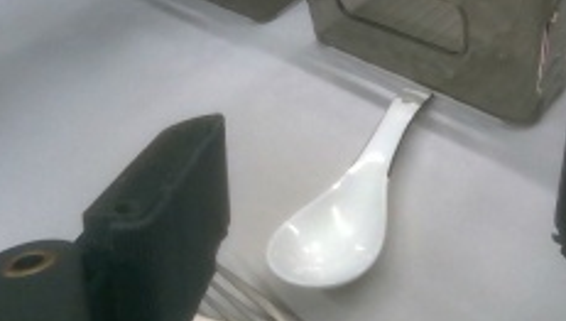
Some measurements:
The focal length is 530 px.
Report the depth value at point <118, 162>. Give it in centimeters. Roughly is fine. Around 30 centimetres
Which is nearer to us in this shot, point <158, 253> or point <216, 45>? Point <158, 253>
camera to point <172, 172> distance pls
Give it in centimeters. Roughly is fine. Around 8 centimetres
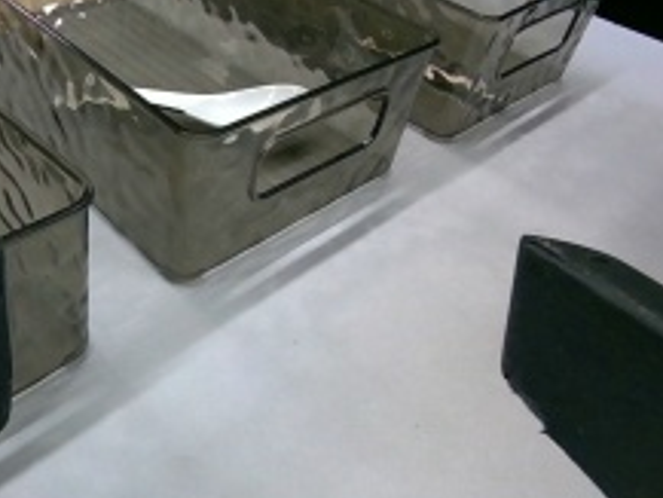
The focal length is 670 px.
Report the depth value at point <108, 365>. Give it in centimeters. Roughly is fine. Around 24 centimetres
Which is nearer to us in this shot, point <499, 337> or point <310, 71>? Point <499, 337>
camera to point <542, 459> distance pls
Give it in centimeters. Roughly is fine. Around 25 centimetres
